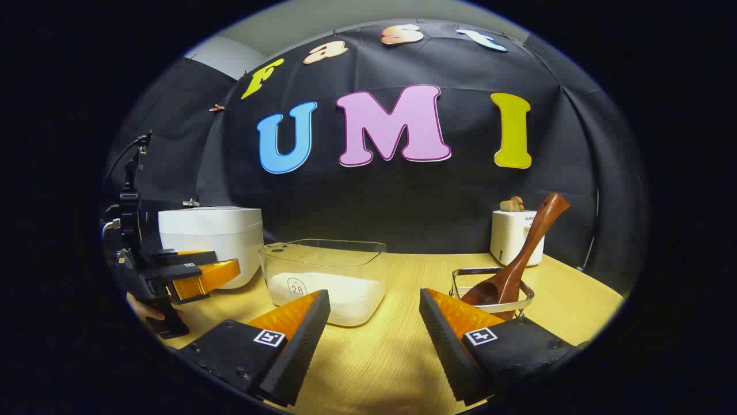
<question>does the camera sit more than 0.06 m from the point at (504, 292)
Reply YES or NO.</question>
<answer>YES</answer>
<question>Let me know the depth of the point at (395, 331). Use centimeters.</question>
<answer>20.8 cm</answer>
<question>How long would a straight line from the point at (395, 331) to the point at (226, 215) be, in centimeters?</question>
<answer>37.1 cm</answer>
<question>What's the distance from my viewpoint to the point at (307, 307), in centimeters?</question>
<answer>10.7 cm</answer>
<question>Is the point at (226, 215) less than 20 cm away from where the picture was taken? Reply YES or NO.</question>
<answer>NO</answer>
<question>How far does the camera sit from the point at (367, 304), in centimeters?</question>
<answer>22.8 cm</answer>
